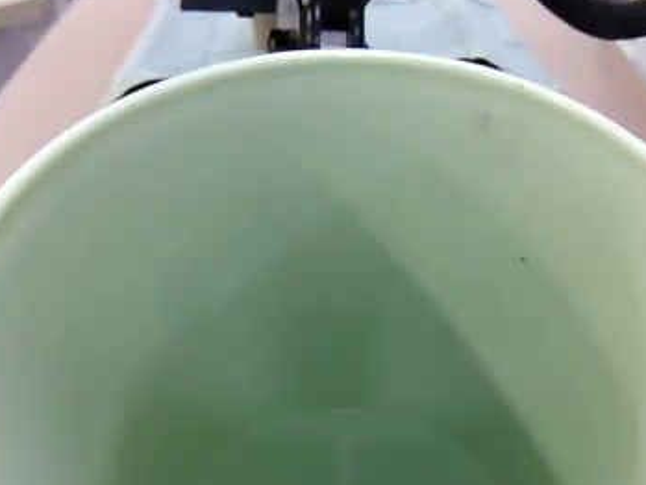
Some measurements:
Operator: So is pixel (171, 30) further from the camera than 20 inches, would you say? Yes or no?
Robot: yes
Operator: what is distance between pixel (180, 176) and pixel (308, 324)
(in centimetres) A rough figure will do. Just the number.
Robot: 4
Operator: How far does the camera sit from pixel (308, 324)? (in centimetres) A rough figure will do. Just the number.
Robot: 14
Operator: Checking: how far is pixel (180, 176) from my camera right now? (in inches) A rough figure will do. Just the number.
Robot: 5
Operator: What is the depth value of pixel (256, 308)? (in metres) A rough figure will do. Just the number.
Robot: 0.13
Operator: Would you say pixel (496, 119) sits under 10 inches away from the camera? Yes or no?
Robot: yes
